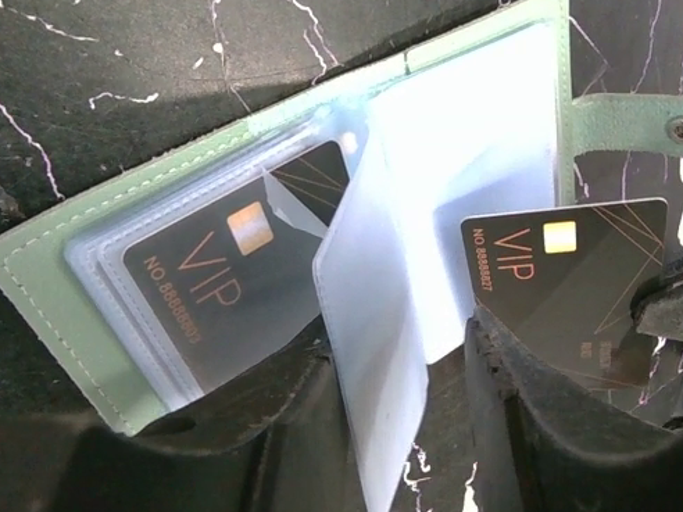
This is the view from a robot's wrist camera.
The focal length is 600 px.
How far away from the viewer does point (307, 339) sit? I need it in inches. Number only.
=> 4.4
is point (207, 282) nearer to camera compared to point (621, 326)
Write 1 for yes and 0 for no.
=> 1
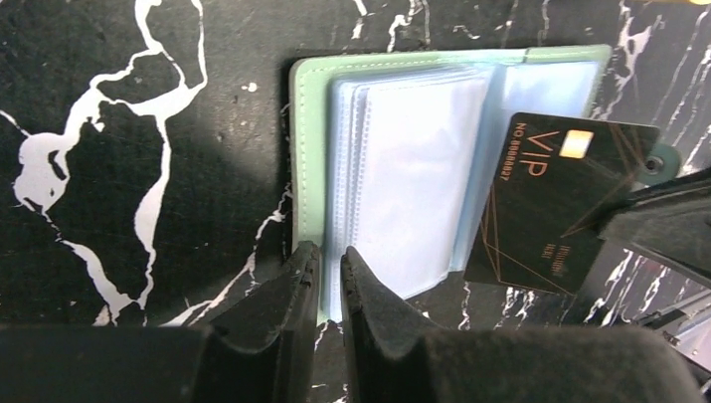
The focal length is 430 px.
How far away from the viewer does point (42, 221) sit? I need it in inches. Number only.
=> 4.2
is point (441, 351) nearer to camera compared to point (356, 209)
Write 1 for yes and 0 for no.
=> 1
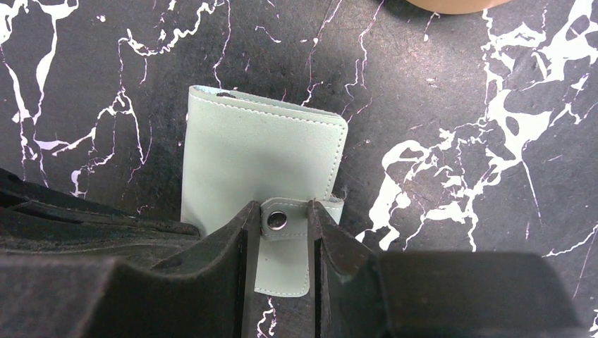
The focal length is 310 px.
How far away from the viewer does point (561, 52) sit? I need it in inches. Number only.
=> 4.9
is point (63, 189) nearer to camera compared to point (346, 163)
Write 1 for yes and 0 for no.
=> 0
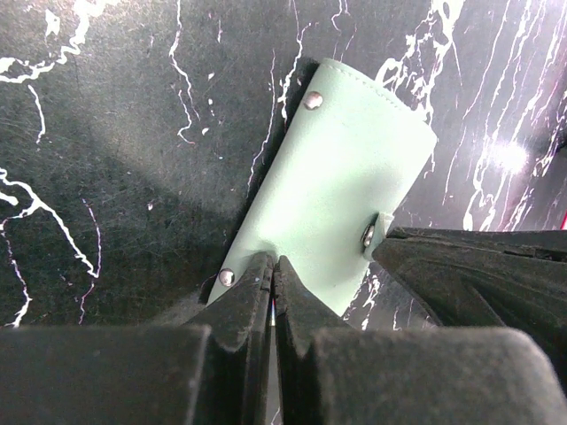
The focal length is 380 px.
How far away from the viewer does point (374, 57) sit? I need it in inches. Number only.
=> 6.3
